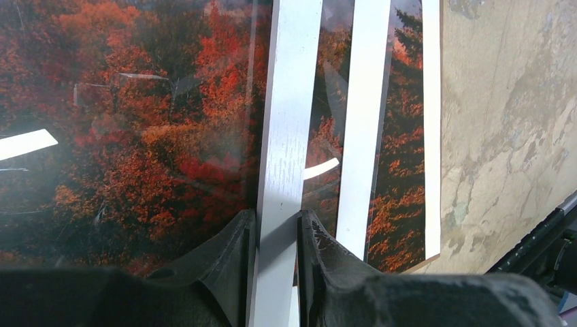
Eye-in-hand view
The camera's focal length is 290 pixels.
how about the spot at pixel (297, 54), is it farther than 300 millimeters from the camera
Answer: No.
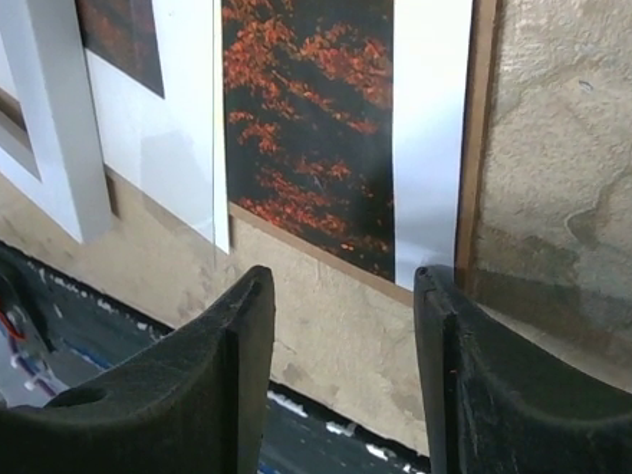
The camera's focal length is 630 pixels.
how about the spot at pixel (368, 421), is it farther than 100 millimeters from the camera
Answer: Yes.
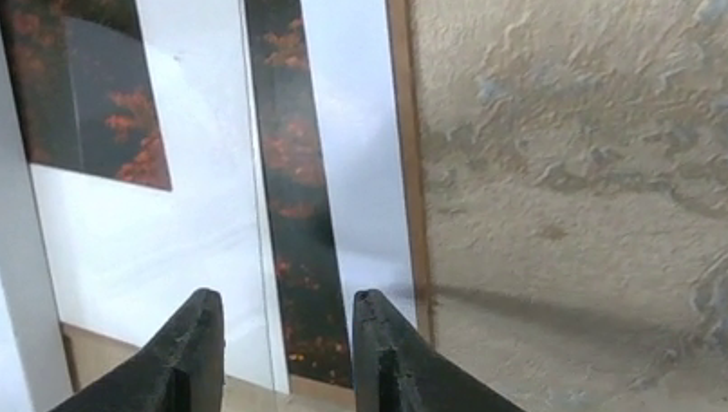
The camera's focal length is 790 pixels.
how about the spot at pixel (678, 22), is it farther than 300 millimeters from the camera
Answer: No.
